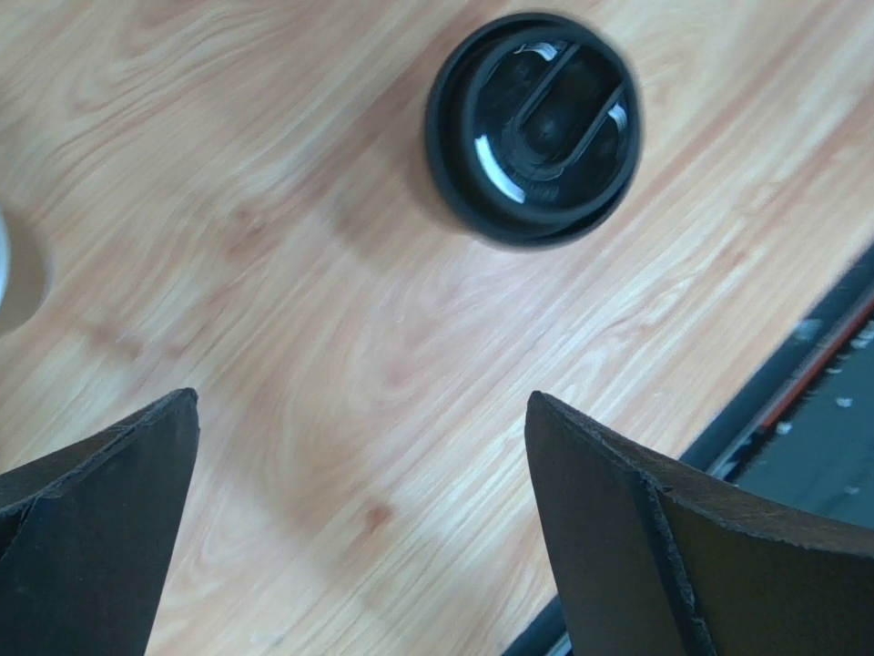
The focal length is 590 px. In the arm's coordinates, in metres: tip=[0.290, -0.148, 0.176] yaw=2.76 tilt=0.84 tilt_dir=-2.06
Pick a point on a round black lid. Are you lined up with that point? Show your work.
Round black lid: at (532, 121)
Spot straight below the gripper: (324, 354)
Offset right in the image ≈ 0.070 m
Offset up in the image ≈ 0.095 m
Image right, in the arm's axes = (cos(yaw), sin(yaw)) = (cos(2.76), sin(2.76)) = (-0.928, 0.372)
Image up, in the arm's axes = (-sin(yaw), cos(yaw)) = (-0.372, -0.928)
Move = offset right × image right + offset up × image up = 0.070 × (-0.928, 0.372) + 0.095 × (-0.372, -0.928) = (-0.100, -0.062) m
Target = tip + move = (0.290, -0.148) + (-0.100, -0.062) = (0.190, -0.210) m
Length of the move = √((-0.100)² + (-0.062)²) = 0.118 m
Lined up (within 0.02 m)? 0.118 ≥ 0.02, so no
